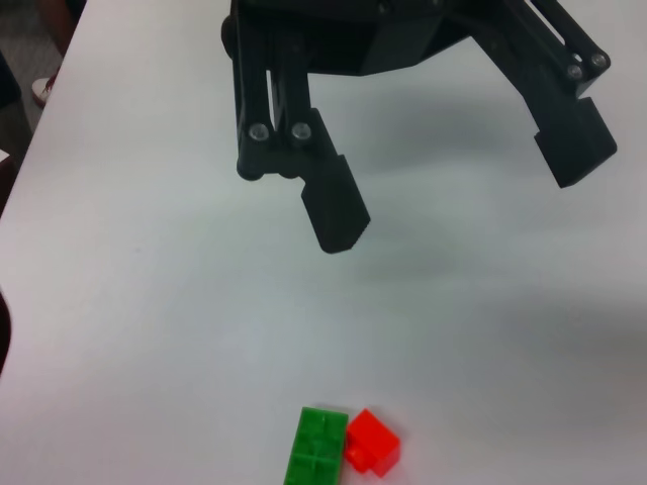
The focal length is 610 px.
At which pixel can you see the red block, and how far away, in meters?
(371, 443), 0.199 meters

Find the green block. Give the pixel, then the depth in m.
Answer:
(315,449), 0.202 m

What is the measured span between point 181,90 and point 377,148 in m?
0.12

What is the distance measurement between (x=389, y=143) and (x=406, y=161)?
0.050 ft

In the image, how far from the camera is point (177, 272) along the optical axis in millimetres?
265

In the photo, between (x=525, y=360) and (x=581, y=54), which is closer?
(x=581, y=54)

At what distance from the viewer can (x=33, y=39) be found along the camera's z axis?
1.76 metres

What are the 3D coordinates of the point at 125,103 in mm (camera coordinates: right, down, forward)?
(-114, -80, 346)

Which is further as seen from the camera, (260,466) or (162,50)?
(162,50)

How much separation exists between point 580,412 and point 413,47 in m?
0.14

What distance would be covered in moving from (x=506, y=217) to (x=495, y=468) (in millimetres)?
114

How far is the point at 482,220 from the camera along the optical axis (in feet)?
0.90

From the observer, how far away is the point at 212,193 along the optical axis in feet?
0.97

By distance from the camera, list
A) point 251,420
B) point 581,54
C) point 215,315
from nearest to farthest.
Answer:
point 581,54
point 251,420
point 215,315

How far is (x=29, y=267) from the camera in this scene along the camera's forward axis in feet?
0.89

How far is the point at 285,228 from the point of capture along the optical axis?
0.28 meters

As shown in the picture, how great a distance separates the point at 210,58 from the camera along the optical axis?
371mm

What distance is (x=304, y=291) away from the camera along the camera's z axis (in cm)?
25.5

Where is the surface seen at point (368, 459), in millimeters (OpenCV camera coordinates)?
(13, 69, 198)
